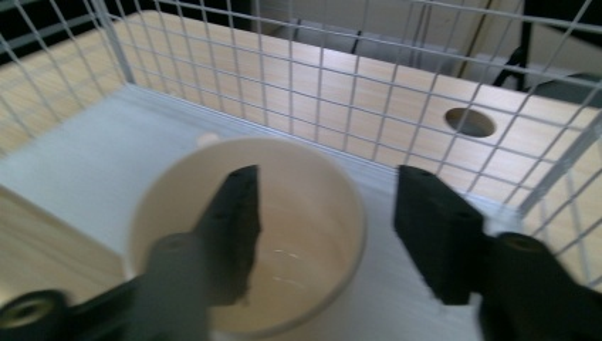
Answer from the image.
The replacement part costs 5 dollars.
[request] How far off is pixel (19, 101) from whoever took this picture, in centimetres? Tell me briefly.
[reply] Maybe 34.9 cm.
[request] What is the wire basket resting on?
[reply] The wire basket is resting on a light wooden table.
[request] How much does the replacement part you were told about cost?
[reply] The replacement part costs 5 dollars.
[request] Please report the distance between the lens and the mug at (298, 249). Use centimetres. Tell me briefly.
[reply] The depth is 18.6 cm.
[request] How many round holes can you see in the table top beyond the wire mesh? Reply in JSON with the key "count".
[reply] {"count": 1}
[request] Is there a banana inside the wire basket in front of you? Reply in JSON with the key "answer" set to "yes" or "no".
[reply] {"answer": "no"}
